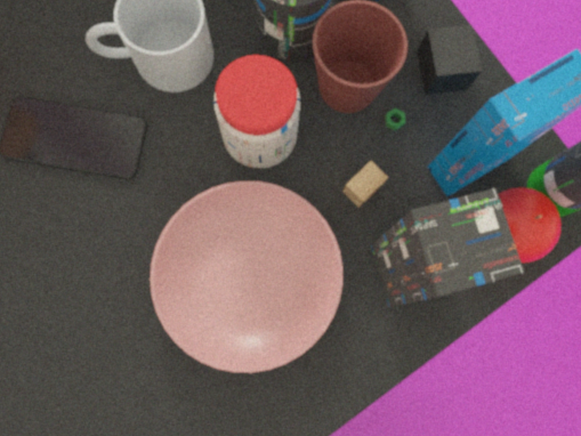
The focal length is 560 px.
Along the camera's viewing axis, the box at [516, 120] is 41.8 centimetres out.
From the lens, the spot at pixel [96, 27] is about 54.3 centimetres away.
The distance of the box at [516, 120] from the spot at pixel [96, 27] is about 39.4 centimetres.
Of the spot at pixel [427, 268] and the spot at pixel [451, 85], the more distant from the viewpoint is the spot at pixel [451, 85].
Out of the spot at pixel [269, 308] and the spot at pixel [404, 247], the one further from the camera is the spot at pixel [269, 308].
The nearer to the camera, of the spot at pixel [198, 315] and the spot at pixel [428, 13], is the spot at pixel [198, 315].
